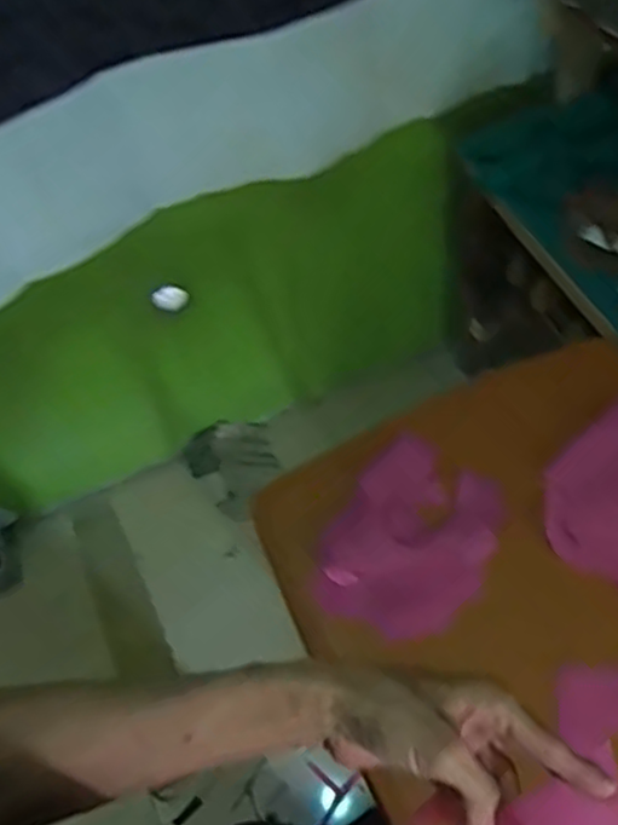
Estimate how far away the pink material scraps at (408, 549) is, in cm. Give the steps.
Opposite edges: (432, 448), (331, 614)
Physical size ≈ 19.7 cm
Size in pixels = √((432 - 331)² + (614 - 448)²) = 194 px
Focal length ≈ 810 px
Depth = focal length · physical size / size in pixels = 810 · 19.7 / 194 = 82.3 cm
